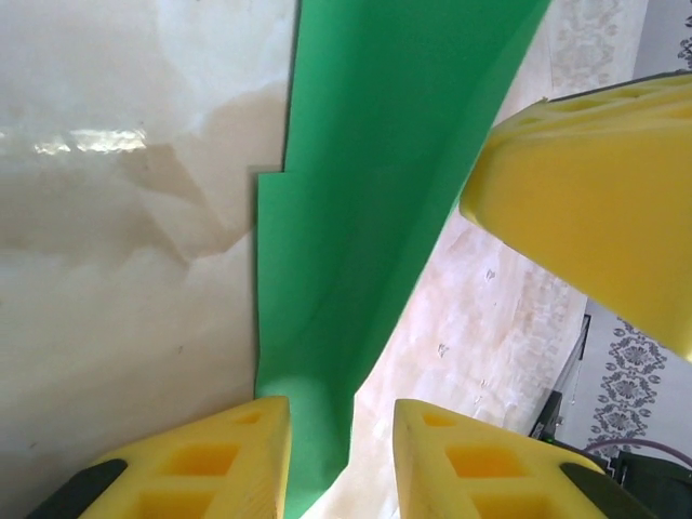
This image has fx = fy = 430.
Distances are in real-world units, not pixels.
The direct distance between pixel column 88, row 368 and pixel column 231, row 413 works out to 1.1 inches.
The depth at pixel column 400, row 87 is 3.2 inches.
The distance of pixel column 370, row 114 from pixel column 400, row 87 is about 0.3 inches.
